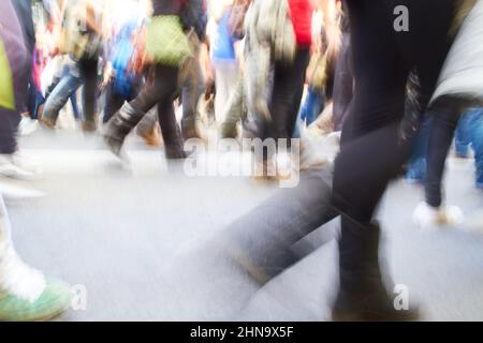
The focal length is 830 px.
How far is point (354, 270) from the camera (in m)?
2.986
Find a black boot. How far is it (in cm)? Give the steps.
Location: (364, 278)
Edge pixels: (347, 217), (372, 321)
Size in pixels = sqrt((372 - 347)^2 + (321 - 217)^2) = 107 px
Actual size: about 38.6 cm
Distance = focal length * actual size / size in pixels = 830 * 38.6 / 107 = 299.4 cm
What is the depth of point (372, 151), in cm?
294.8
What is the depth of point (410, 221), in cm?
401.6
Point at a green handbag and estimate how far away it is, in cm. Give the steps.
Location: (166, 41)
Edge pixels: (159, 16), (175, 65)
Size in pixels = sqrt((175 - 159)^2 + (65 - 16)^2) = 52 px
Actual size: about 28.2 cm
Distance = focal length * actual size / size in pixels = 830 * 28.2 / 52 = 450.1 cm
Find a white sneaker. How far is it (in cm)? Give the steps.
Location: (437, 215)
Edge pixels: (412, 215), (464, 215)
Size in pixels = 464 - 412 = 52 px
Actual size: about 25.1 cm
Distance = focal length * actual size / size in pixels = 830 * 25.1 / 52 = 400.6 cm
